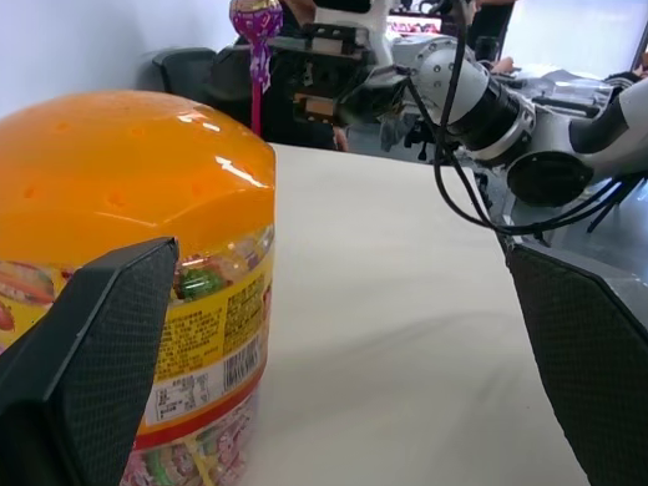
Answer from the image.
Q1. Find the distance between the spot at (588, 288) and the spot at (148, 383). (Unit: inches) No need to be exact. Number only.
A1. 3

Q2. If you stretched a string from the spot at (206, 384) straight to the spot at (77, 385), how long would it be? (Unit: inches) No need to be exact. Number only.
A2. 6

Q3. What's the additional depth of the spot at (148, 383) compared with the spot at (77, 385)? (Unit: inches) No need to be exact. Number only.
A3. 1

Q4. In this picture, how far from the camera is the spot at (206, 384)? (Unit: inches) No need to be exact. Number only.
A4. 8

